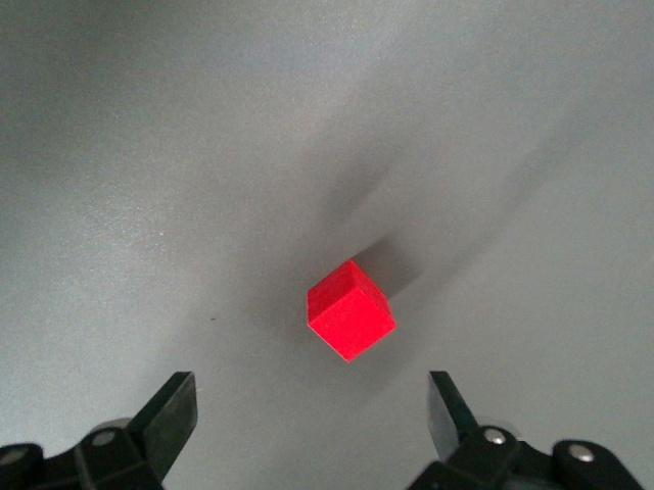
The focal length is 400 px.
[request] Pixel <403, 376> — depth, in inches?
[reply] about 11.0 in
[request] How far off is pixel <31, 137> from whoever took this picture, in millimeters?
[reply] about 203 mm
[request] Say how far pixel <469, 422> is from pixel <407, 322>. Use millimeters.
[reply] about 148 mm
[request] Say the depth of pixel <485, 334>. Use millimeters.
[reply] about 270 mm
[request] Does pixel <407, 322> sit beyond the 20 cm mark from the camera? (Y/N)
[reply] Y
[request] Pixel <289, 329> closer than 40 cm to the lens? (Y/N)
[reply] Y
